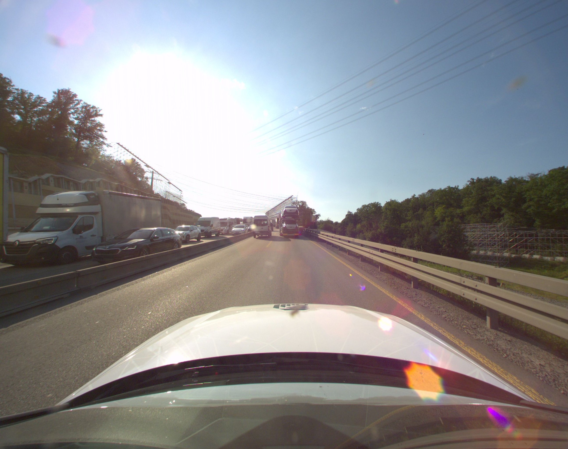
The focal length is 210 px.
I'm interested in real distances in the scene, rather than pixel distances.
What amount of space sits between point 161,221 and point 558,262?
95.4m

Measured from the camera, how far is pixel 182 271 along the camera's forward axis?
7030mm

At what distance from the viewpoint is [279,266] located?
7.66 m

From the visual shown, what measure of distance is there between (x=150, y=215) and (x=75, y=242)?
514 cm

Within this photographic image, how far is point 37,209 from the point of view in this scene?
920 centimetres

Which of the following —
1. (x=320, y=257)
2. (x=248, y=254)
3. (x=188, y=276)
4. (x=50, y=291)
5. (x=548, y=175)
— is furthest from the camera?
(x=548, y=175)

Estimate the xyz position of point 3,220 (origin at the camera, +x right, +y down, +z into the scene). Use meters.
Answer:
(-8.81, -0.07, 6.58)

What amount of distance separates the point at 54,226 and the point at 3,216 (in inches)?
158

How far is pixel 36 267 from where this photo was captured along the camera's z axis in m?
8.17

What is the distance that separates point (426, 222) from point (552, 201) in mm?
42186

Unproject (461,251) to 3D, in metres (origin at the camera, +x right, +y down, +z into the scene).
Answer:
(52.47, 8.47, 64.33)

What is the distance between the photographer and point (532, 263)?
2468 inches

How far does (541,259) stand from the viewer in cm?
6290

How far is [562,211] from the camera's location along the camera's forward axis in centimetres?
7262

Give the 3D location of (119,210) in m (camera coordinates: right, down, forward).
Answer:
(-9.04, -0.67, 11.42)

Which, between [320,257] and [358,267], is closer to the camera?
[358,267]

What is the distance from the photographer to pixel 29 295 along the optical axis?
4.02 m

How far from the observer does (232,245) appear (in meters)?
16.4

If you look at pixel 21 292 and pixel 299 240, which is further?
pixel 299 240

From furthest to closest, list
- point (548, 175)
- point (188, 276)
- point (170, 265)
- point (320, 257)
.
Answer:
point (548, 175), point (320, 257), point (170, 265), point (188, 276)

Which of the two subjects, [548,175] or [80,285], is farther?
[548,175]

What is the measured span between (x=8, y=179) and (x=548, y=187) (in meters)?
116

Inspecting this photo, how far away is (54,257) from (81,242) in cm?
117
